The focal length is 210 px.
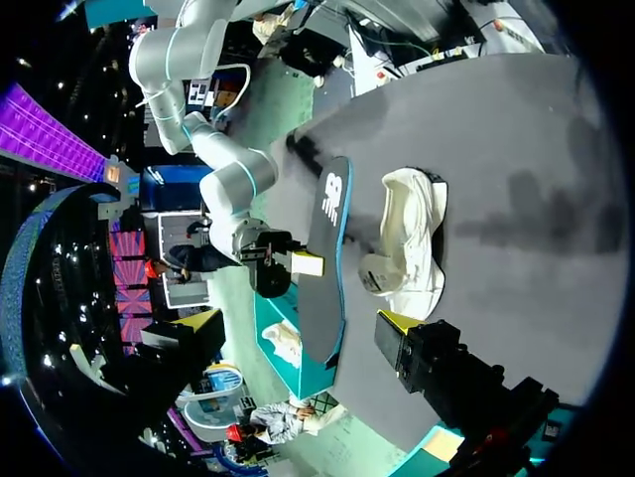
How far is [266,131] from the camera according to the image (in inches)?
115.73

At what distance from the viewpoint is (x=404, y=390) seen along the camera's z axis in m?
0.374

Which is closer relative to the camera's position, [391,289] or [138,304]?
[391,289]

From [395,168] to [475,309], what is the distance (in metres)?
0.324

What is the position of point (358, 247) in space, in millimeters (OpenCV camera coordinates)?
(122, 25, 514)

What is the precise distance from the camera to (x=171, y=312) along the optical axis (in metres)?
5.651

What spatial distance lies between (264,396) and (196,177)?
6092 mm

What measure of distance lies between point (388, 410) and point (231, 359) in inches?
272.03

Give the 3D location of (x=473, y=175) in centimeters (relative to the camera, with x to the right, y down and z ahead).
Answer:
(27.7, -10.5, 26.3)

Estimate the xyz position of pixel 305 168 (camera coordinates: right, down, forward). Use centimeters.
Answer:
(-1.5, -24.1, 70.6)

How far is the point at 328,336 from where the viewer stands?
0.757 ft

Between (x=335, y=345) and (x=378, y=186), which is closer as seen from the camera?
(x=335, y=345)

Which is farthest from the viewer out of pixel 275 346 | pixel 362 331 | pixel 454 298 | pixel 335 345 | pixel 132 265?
pixel 132 265

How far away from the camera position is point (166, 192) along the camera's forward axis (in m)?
4.945

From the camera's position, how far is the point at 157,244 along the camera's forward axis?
5.232m

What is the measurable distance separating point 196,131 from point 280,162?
0.412m

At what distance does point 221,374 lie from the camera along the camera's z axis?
4752 millimetres

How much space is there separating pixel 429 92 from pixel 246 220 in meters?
0.458

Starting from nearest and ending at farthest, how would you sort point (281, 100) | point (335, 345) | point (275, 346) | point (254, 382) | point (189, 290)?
point (335, 345), point (275, 346), point (281, 100), point (254, 382), point (189, 290)

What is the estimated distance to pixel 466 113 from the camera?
0.807 ft

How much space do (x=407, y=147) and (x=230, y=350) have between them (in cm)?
705.0

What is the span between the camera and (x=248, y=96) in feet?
12.580

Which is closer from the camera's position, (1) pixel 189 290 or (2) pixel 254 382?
(2) pixel 254 382
